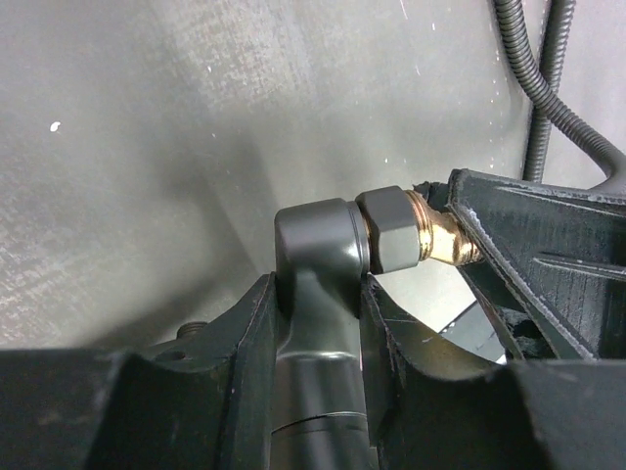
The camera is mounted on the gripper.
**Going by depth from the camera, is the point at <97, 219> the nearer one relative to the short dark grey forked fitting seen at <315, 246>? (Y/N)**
N

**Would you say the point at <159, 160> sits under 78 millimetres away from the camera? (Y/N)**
N

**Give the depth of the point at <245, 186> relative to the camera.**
192 millimetres

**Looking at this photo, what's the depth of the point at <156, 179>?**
167 millimetres

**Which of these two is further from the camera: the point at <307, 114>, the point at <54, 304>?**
the point at <307, 114>

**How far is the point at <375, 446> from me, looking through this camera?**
100 millimetres

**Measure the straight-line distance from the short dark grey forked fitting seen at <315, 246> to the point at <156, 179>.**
89 millimetres

